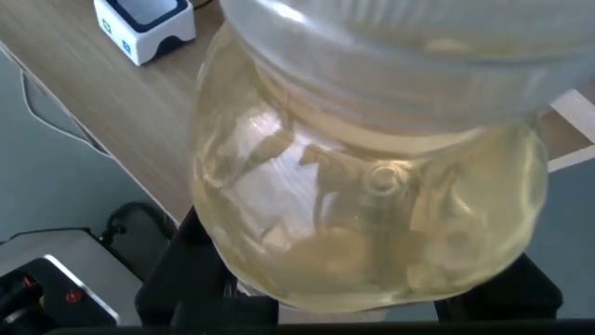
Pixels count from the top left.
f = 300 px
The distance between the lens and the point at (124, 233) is 99.3 cm.
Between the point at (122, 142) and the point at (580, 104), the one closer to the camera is the point at (580, 104).
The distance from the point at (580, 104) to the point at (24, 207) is 130.5 cm.
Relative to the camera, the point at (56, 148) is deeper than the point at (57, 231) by 18.1 cm.
